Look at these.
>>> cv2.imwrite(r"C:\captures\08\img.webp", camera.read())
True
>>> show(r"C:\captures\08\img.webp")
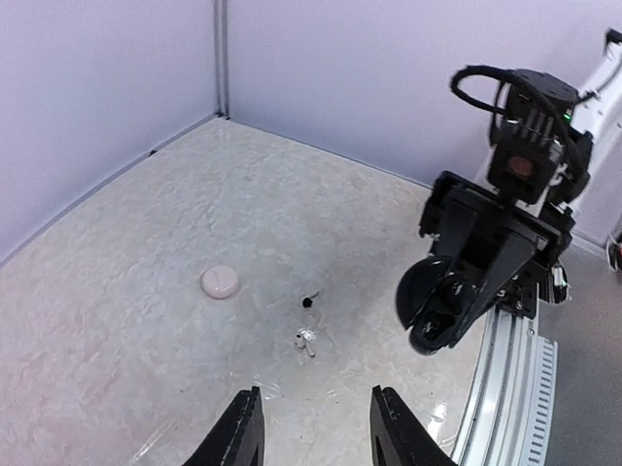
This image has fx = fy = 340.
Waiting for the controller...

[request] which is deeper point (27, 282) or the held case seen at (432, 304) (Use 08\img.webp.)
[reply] point (27, 282)
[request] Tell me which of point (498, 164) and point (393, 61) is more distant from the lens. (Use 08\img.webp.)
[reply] point (393, 61)
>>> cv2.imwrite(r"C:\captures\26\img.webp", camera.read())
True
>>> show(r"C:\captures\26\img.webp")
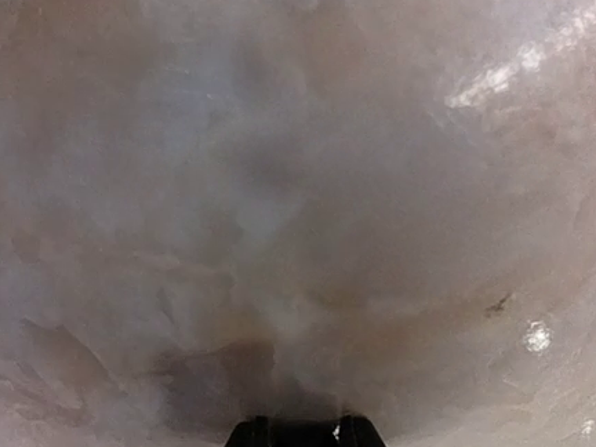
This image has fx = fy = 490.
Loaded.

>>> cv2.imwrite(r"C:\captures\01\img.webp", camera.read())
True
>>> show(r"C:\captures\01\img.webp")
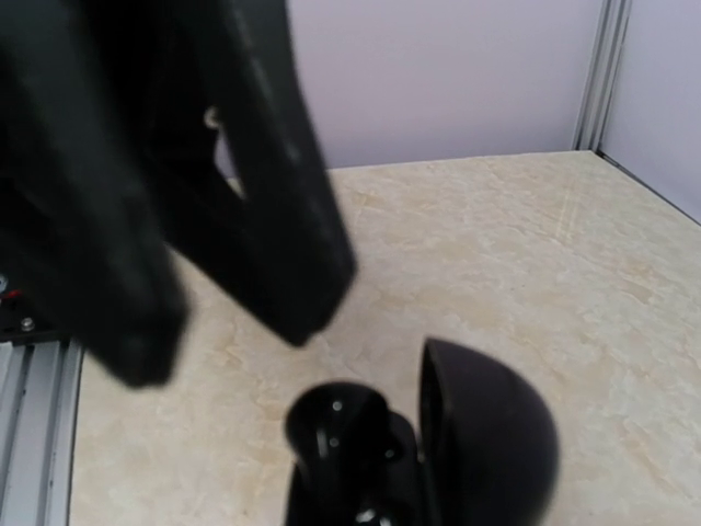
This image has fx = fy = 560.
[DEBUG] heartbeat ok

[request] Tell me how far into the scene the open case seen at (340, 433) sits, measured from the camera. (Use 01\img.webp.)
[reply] 0.081m
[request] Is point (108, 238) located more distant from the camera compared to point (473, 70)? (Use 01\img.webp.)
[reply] no
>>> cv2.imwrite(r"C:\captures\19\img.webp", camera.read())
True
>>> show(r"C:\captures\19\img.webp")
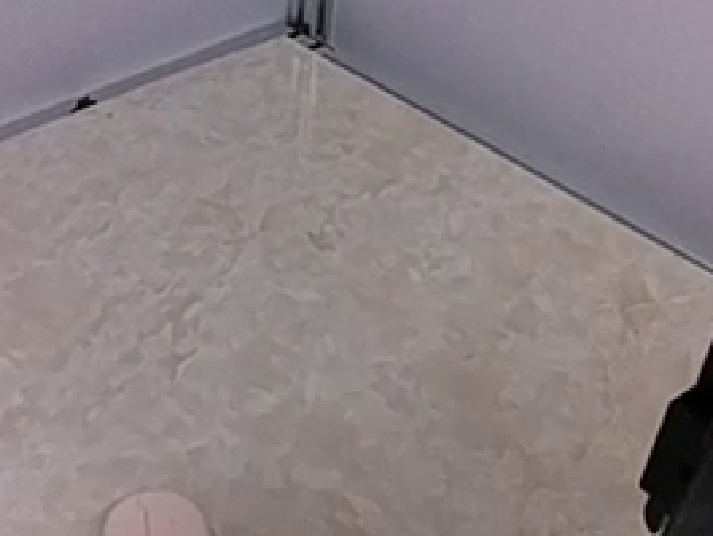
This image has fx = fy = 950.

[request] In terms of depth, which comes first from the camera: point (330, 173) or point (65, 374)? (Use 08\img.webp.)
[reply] point (65, 374)
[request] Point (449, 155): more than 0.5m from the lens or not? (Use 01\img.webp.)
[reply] yes
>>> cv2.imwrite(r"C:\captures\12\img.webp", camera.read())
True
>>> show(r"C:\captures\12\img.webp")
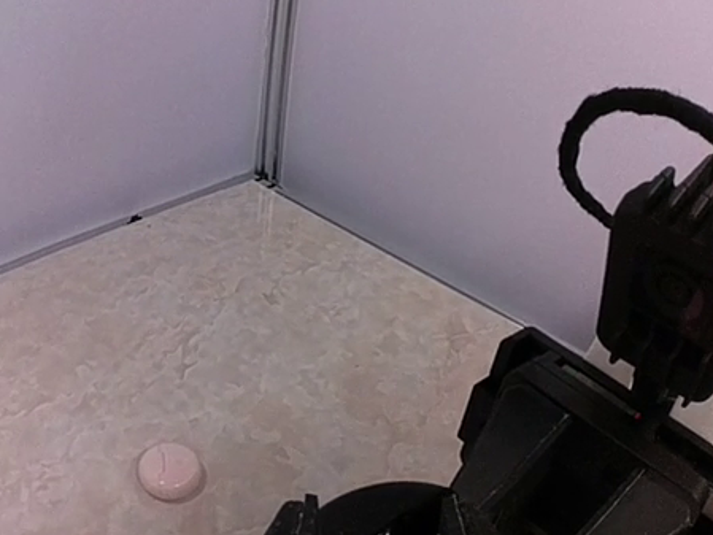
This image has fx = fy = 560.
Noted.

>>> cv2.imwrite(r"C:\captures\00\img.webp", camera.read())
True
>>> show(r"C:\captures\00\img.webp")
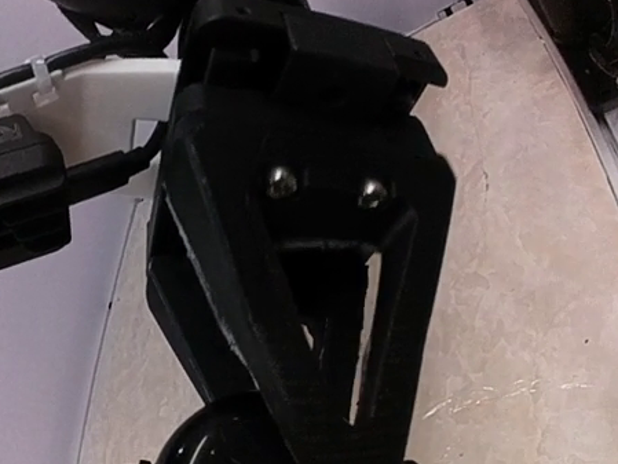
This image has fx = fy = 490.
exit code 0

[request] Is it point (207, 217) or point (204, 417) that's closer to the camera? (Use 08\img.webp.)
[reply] point (204, 417)
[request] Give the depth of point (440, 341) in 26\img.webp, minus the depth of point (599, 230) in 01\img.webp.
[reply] -0.534m
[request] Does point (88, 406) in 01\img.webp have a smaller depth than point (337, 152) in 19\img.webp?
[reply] yes
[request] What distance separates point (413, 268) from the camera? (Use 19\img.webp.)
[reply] 0.604m
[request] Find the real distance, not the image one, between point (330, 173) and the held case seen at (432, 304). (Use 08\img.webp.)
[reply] 0.521m
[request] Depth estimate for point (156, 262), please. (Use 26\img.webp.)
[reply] 0.074m
